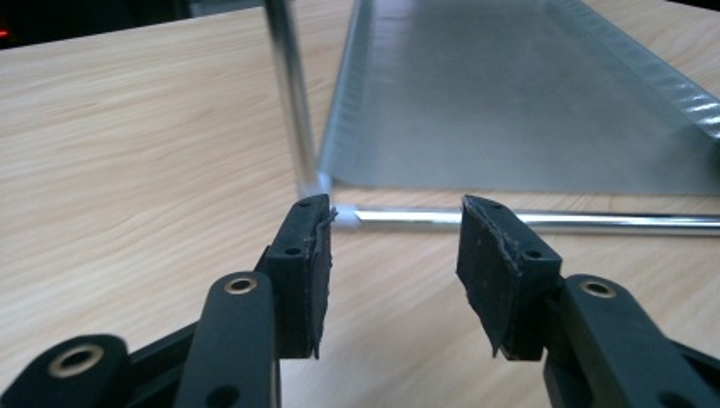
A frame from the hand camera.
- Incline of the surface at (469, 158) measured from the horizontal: 0°
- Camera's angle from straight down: 47°
